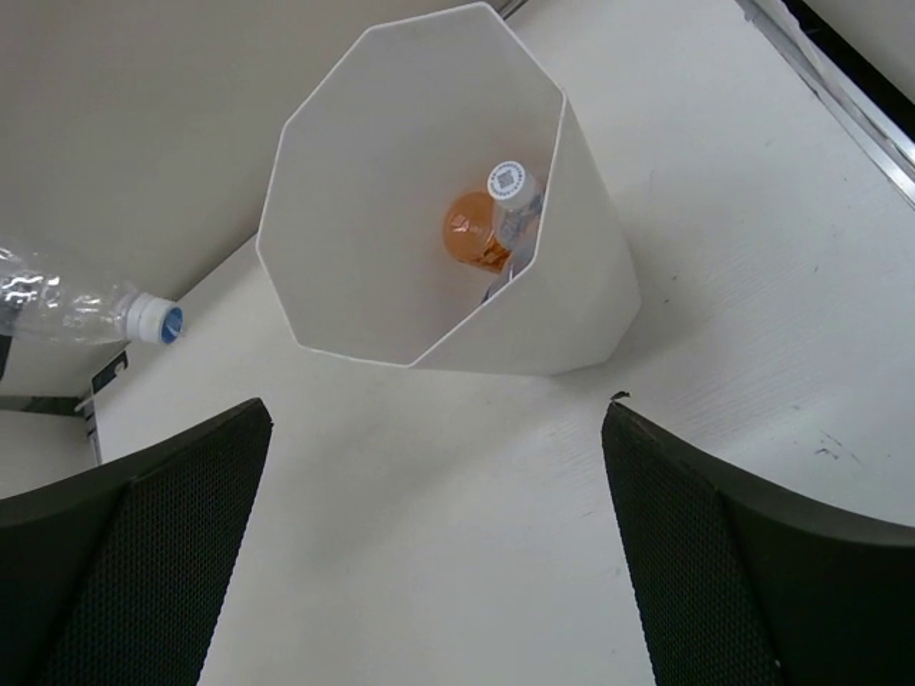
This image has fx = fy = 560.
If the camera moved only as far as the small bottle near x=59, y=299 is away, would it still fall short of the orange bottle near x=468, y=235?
Yes
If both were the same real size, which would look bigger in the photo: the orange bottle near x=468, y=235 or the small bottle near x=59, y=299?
The small bottle
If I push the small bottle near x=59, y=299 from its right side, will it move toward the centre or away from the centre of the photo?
Away from the centre
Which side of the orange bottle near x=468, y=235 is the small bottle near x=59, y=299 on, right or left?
Left
